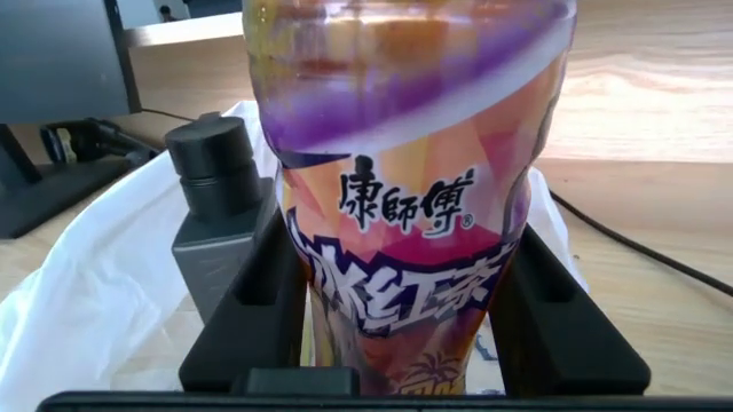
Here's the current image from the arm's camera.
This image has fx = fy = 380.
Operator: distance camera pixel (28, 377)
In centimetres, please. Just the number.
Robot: 13.9
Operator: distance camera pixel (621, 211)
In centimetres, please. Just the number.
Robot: 33.9
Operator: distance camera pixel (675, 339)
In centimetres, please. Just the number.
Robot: 22.4
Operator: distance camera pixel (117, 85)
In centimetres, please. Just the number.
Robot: 37.8
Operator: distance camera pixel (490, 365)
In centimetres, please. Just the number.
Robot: 19.1
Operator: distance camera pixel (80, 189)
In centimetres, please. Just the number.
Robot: 48.2
